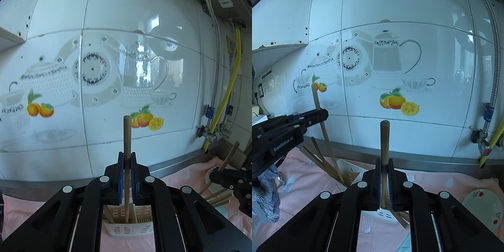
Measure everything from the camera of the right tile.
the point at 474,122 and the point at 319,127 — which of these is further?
the point at 319,127

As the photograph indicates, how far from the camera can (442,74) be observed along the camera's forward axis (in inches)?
8.78

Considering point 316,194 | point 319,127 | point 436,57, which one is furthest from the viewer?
point 319,127

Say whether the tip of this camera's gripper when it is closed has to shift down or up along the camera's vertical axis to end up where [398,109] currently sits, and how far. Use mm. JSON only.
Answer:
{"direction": "up", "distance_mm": 84}

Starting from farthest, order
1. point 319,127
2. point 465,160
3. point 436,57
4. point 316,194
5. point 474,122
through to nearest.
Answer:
point 319,127
point 316,194
point 465,160
point 474,122
point 436,57

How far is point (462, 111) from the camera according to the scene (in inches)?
9.64

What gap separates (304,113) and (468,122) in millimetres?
364

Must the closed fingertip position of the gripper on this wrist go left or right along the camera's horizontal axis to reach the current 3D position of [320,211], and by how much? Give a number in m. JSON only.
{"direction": "left", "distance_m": 0.038}

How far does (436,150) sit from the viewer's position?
320mm

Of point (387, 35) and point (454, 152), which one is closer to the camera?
point (387, 35)

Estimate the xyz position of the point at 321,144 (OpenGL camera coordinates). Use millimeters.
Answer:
(-218, -68, -417)

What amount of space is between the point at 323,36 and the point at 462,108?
1.377 feet

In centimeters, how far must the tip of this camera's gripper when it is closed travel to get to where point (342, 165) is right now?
20.7

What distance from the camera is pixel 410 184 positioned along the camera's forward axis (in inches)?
2.87

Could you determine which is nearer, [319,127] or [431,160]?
[431,160]

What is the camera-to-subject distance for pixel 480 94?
20.7cm

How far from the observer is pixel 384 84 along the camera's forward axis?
0.898 ft

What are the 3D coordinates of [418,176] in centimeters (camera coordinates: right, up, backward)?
(12.7, -16.0, -33.8)

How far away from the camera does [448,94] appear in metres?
0.239

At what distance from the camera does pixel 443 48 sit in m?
0.193

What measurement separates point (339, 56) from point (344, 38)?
50 millimetres

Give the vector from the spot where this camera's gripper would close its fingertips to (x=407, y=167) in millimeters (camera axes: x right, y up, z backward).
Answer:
(85, -86, -218)

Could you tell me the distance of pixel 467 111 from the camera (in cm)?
24.1

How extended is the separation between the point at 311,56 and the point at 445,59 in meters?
0.364

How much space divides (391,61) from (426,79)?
8.9 centimetres

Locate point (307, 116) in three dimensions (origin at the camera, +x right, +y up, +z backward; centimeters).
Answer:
(-9.7, 1.4, -14.5)

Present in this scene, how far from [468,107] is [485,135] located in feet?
0.293
